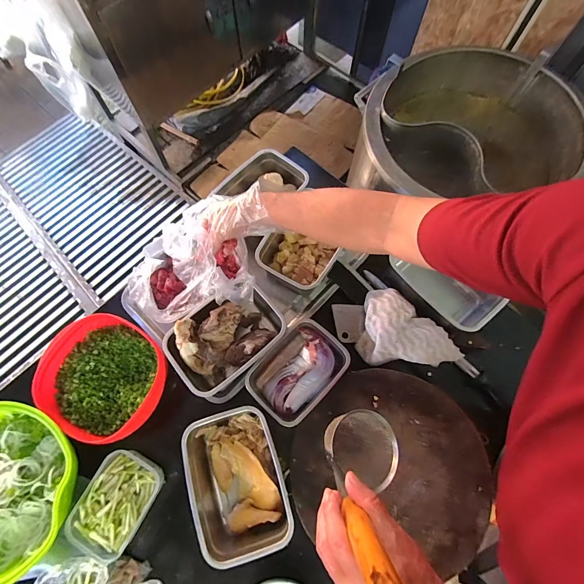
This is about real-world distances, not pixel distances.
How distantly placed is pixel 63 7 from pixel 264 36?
1.040m

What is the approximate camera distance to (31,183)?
1.641 m

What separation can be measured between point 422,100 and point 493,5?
13.28 inches

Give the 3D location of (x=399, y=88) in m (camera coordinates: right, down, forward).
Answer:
(0.267, -0.512, 0.819)

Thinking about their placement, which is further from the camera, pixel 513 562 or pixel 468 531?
pixel 468 531

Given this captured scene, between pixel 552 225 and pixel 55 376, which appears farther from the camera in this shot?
pixel 55 376

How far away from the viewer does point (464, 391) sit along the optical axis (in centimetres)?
63.4

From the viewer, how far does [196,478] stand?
56.6 cm

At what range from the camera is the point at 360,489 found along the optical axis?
0.328 metres

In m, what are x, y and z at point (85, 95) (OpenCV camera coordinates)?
(-0.790, -0.747, 1.168)

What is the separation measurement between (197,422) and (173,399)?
0.742 ft

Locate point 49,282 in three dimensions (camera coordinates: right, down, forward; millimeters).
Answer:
(-1131, -46, 1413)

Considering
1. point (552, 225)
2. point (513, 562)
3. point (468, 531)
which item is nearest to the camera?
point (552, 225)

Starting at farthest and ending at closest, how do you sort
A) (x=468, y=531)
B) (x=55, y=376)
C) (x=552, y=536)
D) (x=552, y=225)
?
(x=55, y=376) > (x=468, y=531) > (x=552, y=536) > (x=552, y=225)

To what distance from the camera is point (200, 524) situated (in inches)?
19.38

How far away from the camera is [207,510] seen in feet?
1.824

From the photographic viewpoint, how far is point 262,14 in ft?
5.225

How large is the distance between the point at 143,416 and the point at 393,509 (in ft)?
1.494

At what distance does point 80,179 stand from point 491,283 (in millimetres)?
1972

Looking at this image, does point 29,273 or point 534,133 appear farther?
point 29,273

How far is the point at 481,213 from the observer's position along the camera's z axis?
302 millimetres

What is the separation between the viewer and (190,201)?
1566mm

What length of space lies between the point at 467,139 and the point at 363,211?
1.535 feet
